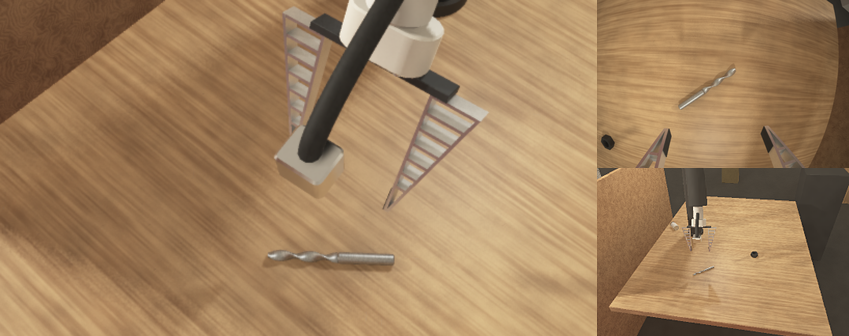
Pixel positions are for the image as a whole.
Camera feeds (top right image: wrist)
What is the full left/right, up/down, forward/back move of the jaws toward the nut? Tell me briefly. Head 23.3 cm left, 13.6 cm down and 5.9 cm forward.
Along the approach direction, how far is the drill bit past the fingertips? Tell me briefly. 10.0 cm.
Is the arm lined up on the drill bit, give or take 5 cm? yes
